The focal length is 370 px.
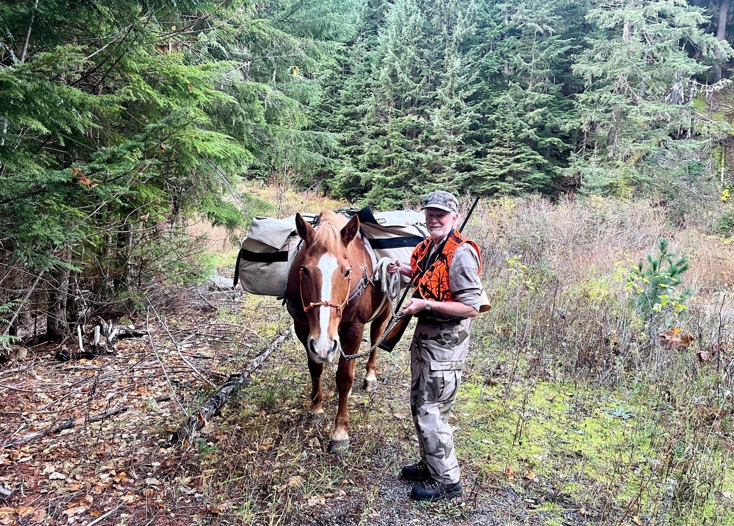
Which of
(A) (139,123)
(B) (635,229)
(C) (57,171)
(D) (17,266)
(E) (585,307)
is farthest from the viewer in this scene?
(B) (635,229)

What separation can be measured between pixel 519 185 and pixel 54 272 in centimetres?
2152

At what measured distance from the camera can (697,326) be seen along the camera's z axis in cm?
511

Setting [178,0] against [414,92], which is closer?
[178,0]

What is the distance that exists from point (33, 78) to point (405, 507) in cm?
387

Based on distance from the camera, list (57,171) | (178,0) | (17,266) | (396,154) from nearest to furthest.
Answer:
(57,171) < (178,0) < (17,266) < (396,154)

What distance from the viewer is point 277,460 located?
10.3 ft

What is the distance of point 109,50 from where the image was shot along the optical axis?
11.9ft

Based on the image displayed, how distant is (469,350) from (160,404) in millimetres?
4304

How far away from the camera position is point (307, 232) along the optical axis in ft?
10.4

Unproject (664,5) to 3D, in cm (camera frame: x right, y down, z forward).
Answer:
(1541, -1332, 1919)

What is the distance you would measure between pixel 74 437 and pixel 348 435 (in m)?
2.42

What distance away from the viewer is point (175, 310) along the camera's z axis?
21.6 ft

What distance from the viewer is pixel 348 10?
884cm

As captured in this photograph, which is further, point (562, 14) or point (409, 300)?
point (562, 14)

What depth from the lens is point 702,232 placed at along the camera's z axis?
41.4ft

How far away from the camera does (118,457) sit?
10.0 feet

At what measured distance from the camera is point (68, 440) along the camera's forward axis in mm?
3221

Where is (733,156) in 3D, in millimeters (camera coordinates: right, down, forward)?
(19298, -5622, 19547)

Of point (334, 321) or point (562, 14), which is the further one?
point (562, 14)

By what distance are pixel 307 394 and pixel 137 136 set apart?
3.15m

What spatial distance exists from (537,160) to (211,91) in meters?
20.4

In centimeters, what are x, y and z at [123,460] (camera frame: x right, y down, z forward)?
(-198, 160, 302)
